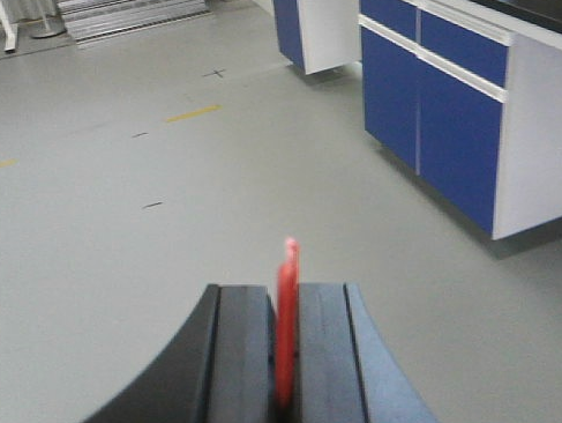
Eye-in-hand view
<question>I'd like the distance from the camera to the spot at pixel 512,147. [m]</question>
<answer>1.41 meters</answer>
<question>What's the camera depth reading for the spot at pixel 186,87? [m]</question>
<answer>2.92 meters</answer>
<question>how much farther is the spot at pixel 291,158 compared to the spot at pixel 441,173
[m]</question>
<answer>0.47 meters</answer>
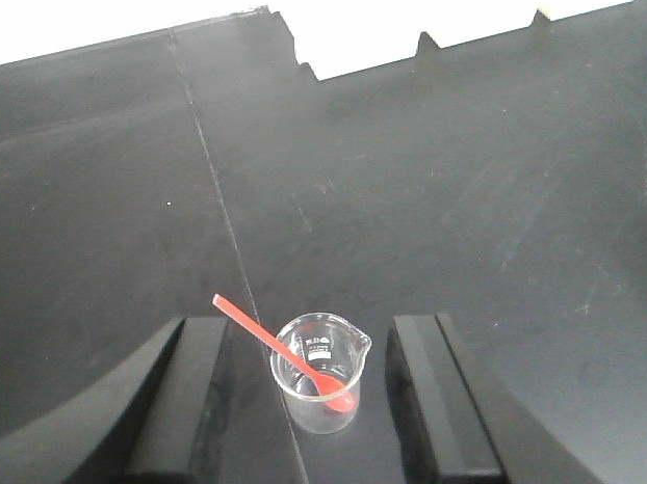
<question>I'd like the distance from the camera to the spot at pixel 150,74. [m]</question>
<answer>0.64 meters</answer>
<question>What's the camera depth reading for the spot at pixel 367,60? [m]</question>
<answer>0.61 meters</answer>
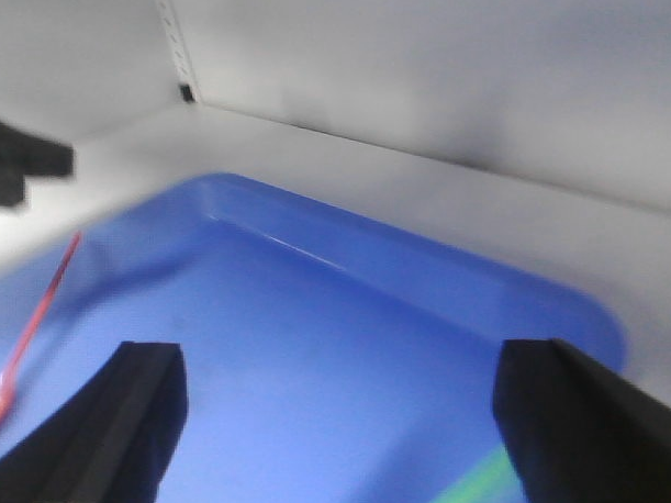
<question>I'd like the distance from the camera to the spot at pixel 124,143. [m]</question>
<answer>0.60 meters</answer>
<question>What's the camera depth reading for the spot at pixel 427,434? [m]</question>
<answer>0.23 meters</answer>
